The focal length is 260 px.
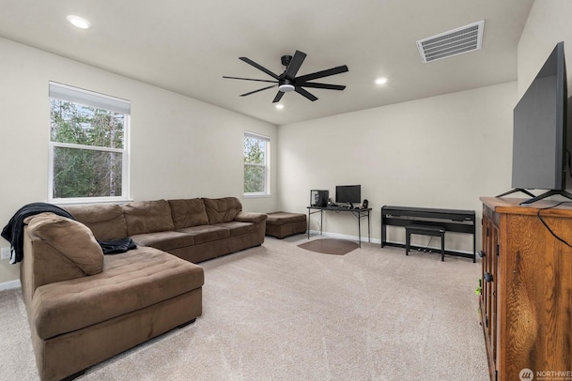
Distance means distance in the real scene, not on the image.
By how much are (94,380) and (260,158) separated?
515 cm

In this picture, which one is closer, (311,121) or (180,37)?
(180,37)

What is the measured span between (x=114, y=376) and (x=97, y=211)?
90.9 inches

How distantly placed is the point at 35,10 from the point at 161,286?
8.87 ft

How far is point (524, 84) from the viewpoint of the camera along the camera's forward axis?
248 cm

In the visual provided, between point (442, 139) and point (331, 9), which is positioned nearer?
point (331, 9)

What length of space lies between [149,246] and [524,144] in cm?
365

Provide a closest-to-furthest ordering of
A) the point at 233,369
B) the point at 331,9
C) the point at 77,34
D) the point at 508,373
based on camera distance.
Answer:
1. the point at 508,373
2. the point at 233,369
3. the point at 331,9
4. the point at 77,34

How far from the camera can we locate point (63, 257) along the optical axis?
5.96ft

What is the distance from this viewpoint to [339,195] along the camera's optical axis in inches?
212

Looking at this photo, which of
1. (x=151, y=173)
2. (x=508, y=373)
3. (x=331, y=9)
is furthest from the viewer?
(x=151, y=173)

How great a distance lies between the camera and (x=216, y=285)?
2866 mm

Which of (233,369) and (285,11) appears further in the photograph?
(285,11)

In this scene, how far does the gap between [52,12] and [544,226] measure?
383 centimetres

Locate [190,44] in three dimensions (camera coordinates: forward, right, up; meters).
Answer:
(2.84, -1.06, 1.61)

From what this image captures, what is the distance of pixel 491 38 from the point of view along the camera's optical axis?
2656 mm

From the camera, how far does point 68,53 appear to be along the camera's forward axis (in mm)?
3075

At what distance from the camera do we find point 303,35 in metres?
2.61

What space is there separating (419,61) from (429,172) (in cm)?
201

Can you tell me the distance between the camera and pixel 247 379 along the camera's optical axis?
150 centimetres

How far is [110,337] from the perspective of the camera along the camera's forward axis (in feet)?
5.41

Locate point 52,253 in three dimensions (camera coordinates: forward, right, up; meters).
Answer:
(1.77, -1.61, -0.44)

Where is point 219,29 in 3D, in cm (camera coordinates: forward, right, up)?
(256, -66, 160)
